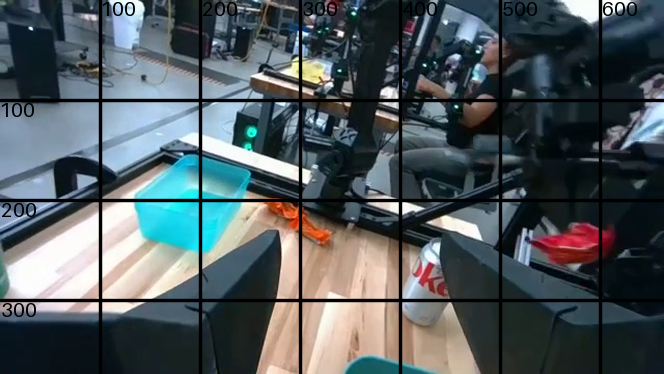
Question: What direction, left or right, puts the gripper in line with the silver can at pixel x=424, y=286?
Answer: right

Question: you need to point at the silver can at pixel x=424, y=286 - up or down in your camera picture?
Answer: down

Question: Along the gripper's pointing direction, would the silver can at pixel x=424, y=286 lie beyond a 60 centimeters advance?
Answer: no

